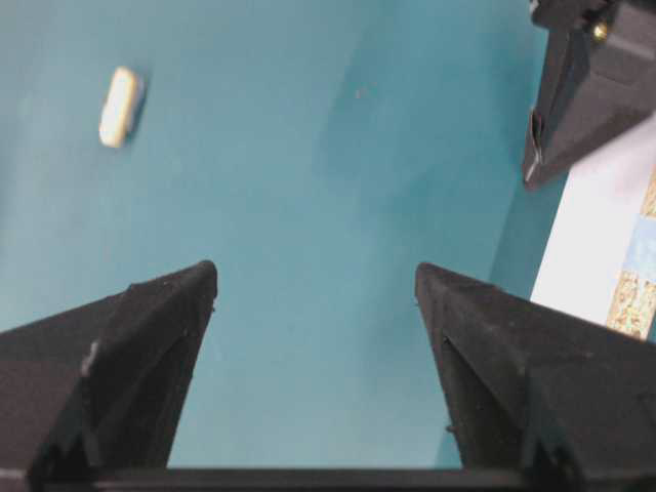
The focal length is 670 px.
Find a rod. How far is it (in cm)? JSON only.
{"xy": [122, 107], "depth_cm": 21.7}
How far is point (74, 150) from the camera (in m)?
0.224
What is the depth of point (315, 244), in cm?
23.7
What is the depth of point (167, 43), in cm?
22.6
